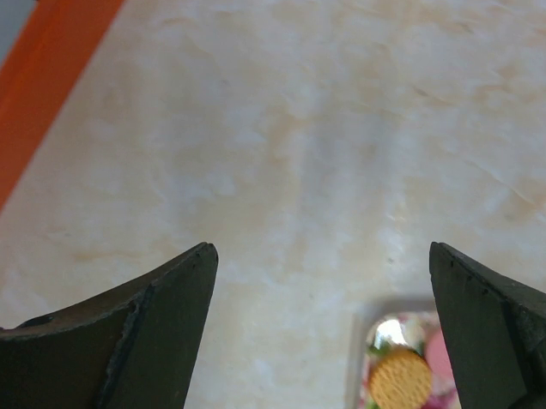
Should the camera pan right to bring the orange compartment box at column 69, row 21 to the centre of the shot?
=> No
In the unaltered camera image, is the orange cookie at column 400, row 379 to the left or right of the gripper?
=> Right
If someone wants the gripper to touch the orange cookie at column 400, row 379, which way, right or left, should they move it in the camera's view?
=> Right
